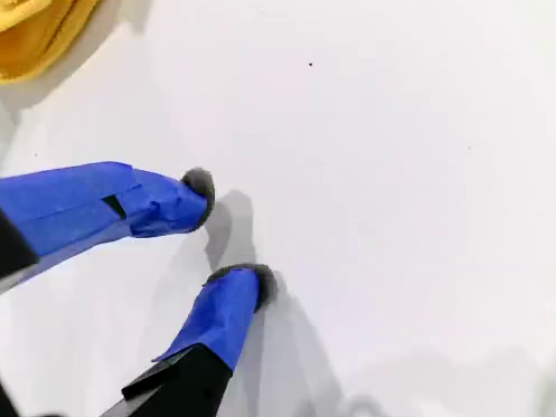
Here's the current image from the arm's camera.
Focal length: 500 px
towel pixel = (18,7)
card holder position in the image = Not in view.
3D dist the point at (281,259) to the point at (280,286) = 0.8 cm.
